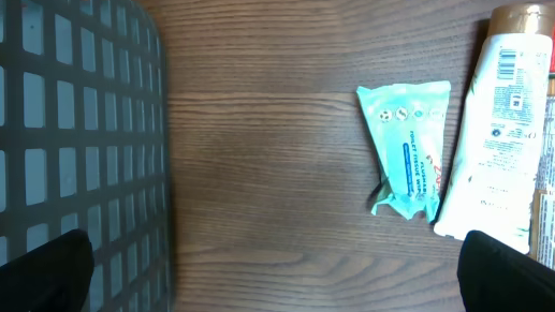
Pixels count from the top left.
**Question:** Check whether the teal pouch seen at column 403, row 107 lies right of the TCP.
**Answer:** yes

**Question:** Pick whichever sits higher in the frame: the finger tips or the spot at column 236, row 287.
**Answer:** the finger tips

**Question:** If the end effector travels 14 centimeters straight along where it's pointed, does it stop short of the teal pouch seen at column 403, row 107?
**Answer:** yes

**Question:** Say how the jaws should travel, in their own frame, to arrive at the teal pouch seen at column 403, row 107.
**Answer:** right 12.1 centimeters, down 5.1 centimeters, forward 22.1 centimeters

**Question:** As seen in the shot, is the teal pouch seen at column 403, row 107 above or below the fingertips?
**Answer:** above

